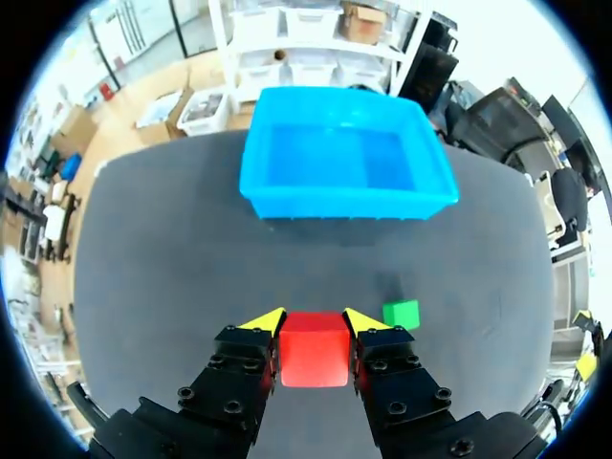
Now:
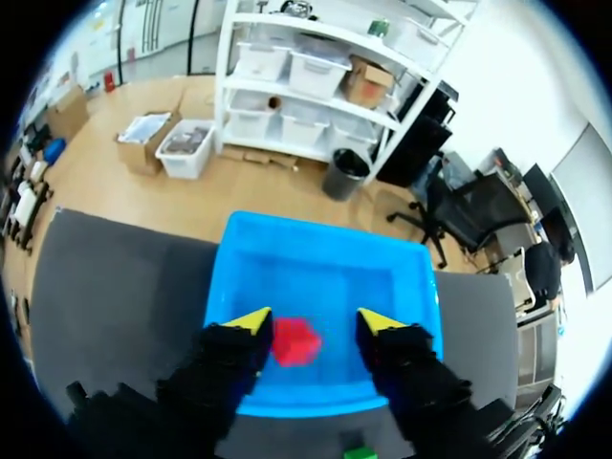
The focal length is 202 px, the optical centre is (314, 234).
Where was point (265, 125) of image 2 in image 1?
[276, 77]
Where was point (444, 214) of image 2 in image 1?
[462, 133]
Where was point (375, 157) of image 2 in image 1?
[388, 89]
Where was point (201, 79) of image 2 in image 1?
[200, 57]
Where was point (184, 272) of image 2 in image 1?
[229, 151]
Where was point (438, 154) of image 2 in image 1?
[450, 82]
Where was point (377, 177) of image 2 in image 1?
hidden
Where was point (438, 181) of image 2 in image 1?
[452, 103]
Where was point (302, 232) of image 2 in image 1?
[315, 96]
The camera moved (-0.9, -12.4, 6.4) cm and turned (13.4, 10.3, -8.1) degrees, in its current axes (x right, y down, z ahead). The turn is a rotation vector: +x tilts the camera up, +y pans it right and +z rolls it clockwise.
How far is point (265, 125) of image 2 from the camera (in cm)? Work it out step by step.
Match in image 1: (276, 77)
Lens distortion: too large to triangulate
Depth ≈ 106.7 cm
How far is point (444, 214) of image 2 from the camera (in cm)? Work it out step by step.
Match in image 1: (462, 133)
Lens distortion: too large to triangulate
Depth ≈ 94.5 cm
